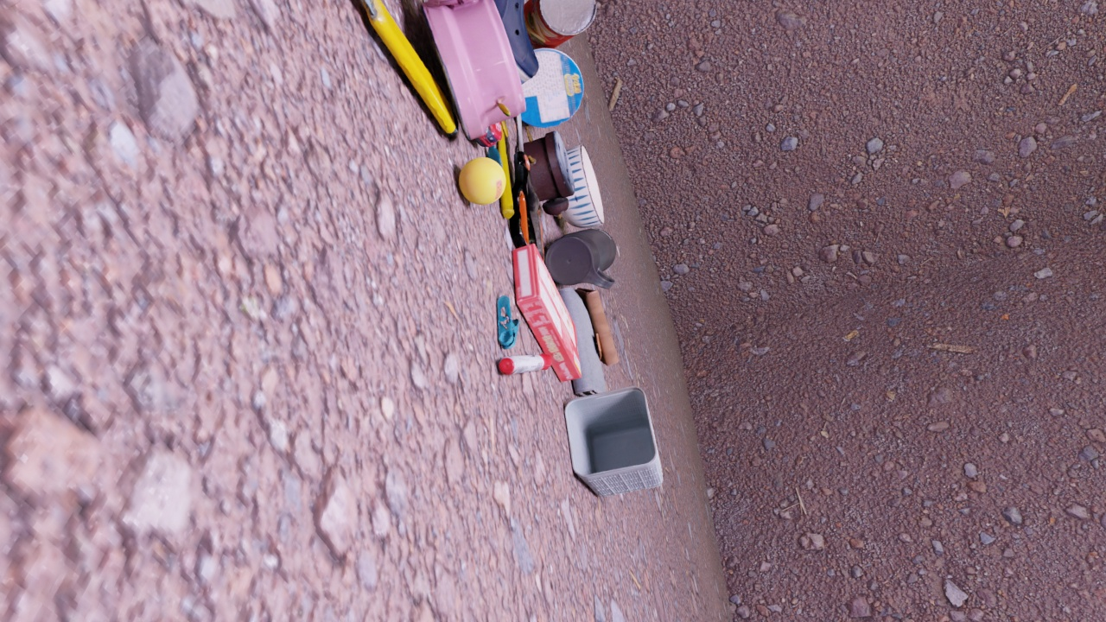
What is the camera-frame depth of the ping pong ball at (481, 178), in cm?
67.8
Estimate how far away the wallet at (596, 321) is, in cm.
108.3
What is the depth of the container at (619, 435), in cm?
88.3
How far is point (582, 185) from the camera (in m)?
1.087
